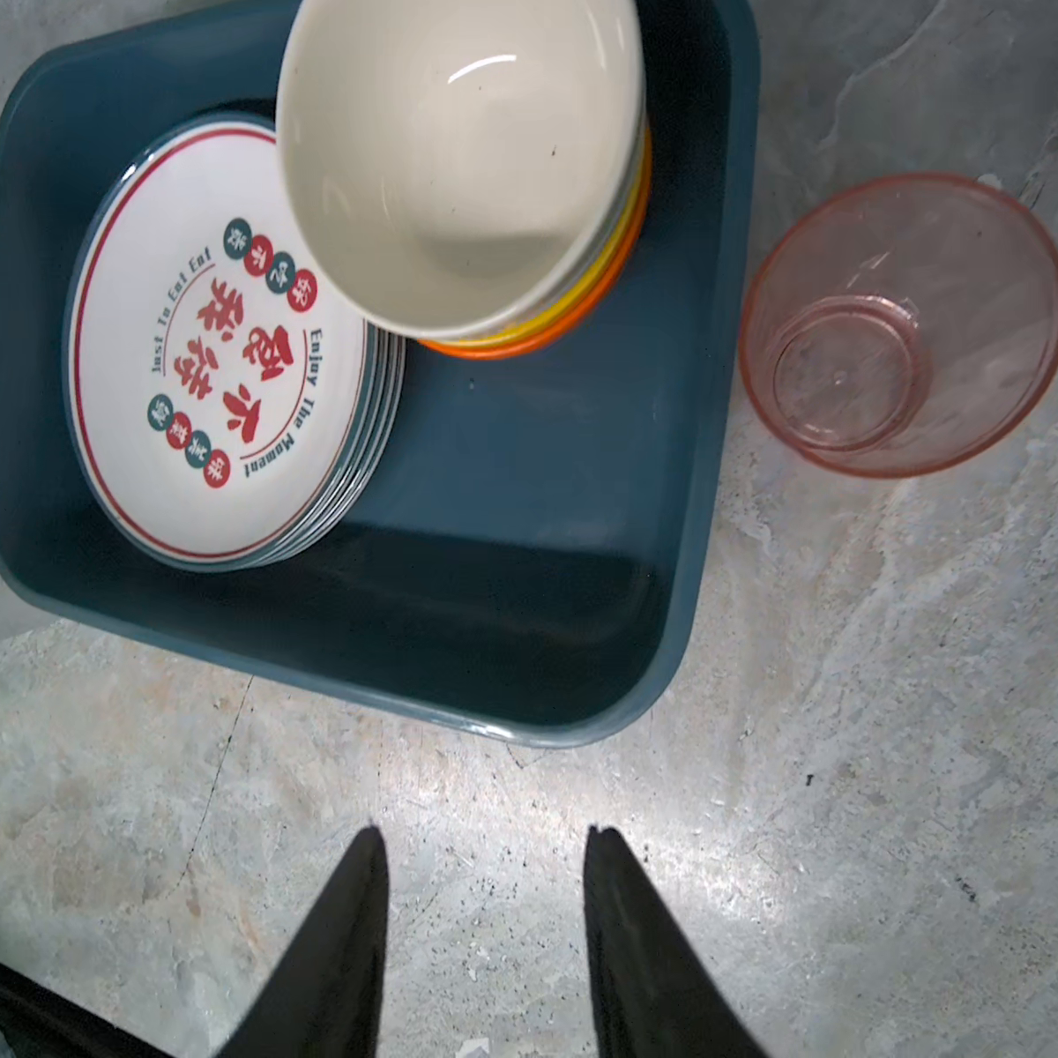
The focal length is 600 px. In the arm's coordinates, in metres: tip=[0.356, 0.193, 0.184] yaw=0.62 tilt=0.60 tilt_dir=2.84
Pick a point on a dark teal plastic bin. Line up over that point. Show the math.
Dark teal plastic bin: at (491, 607)
Where the gripper would land: (608, 675)
Gap right in the picture ≈ -0.063 m
Gap up in the picture ≈ 0.012 m
Picture right, in the arm's axes = (cos(yaw), sin(yaw)) = (cos(0.62), sin(0.62)) = (0.814, 0.581)
Picture up, in the arm's axes = (-sin(yaw), cos(yaw)) = (-0.581, 0.814)
Move = gap right · picture right + gap up · picture up = -0.063 · (0.814, 0.581) + 0.012 · (-0.581, 0.814) = (-0.058, -0.027) m
New position = tip + move = (0.356, 0.193) + (-0.058, -0.027) = (0.298, 0.166) m
Distance to move = √((-0.058)² + (-0.027)²) = 0.064 m
Lined up to begin with (within 0.02 m)? 0.064 ≥ 0.02, so no
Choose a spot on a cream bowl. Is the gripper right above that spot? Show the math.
Cream bowl: at (456, 112)
Where the gripper would land: (608, 675)
Gap right in the picture ≈ -0.053 m
Gap up in the picture ≈ 0.188 m
Picture right, in the arm's axes = (cos(yaw), sin(yaw)) = (cos(0.62), sin(0.62)) = (0.814, 0.581)
Picture up, in the arm's axes = (-sin(yaw), cos(yaw)) = (-0.581, 0.814)
Move = gap right · picture right + gap up · picture up = -0.053 · (0.814, 0.581) + 0.188 · (-0.581, 0.814) = (-0.152, 0.122) m
New position = tip + move = (0.356, 0.193) + (-0.152, 0.122) = (0.204, 0.315) m
Distance to move = √((-0.152)² + 0.122²) = 0.195 m
Lined up (within 0.02 m)? 0.195 ≥ 0.02, so no
